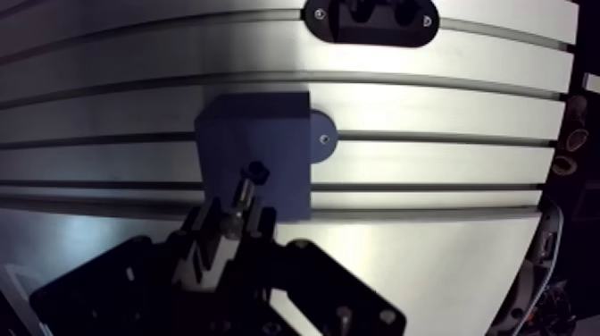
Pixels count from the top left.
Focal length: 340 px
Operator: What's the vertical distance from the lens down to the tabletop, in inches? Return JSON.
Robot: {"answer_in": 10.6}
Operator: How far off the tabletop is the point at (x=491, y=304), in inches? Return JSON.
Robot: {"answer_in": 0.6}
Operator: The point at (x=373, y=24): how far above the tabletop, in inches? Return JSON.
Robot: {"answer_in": 1.3}
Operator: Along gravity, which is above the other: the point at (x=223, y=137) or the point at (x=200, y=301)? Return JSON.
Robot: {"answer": "point at (x=200, y=301)"}
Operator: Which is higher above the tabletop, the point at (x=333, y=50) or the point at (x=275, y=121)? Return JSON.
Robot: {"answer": "point at (x=275, y=121)"}
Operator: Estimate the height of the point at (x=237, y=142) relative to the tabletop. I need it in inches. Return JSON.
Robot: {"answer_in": 2.7}
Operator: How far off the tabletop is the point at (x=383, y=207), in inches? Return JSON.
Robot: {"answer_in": 0.0}
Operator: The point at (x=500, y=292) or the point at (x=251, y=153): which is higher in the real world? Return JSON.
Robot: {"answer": "point at (x=251, y=153)"}
